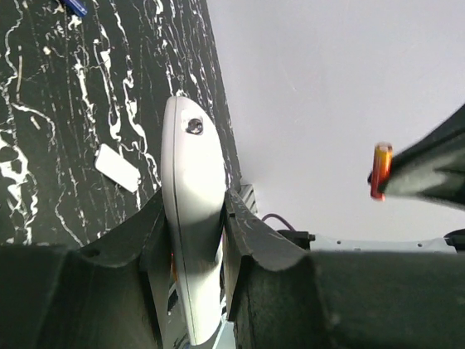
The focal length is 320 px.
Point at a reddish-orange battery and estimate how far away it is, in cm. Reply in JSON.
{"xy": [383, 156], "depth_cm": 21.2}
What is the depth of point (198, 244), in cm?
11.2
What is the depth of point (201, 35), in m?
0.639
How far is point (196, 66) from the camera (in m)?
0.588
